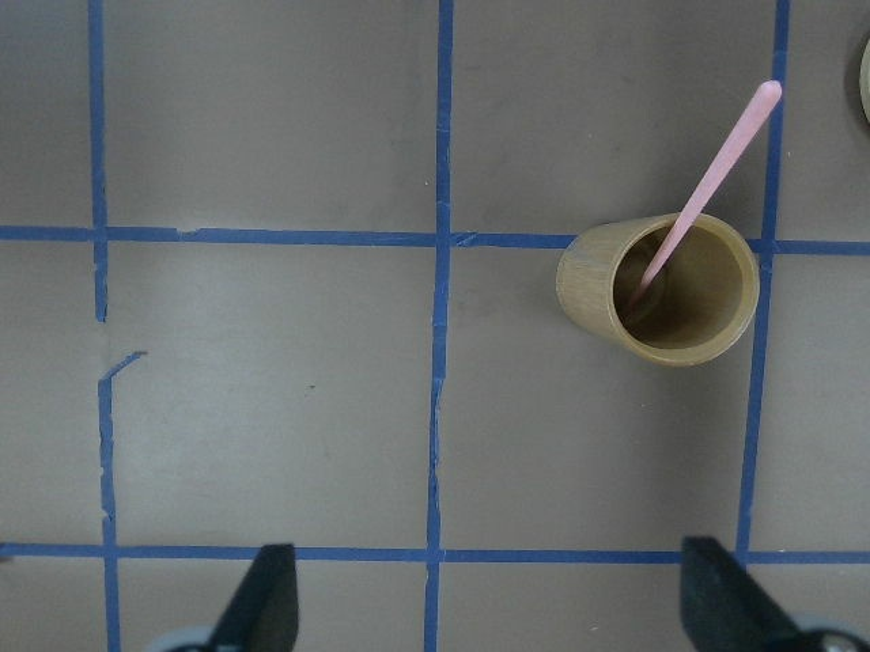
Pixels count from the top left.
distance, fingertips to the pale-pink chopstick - 8 inches
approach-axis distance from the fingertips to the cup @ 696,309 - 9 inches
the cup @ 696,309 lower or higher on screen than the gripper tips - higher
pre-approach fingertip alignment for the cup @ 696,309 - right 6 inches, up 2 inches
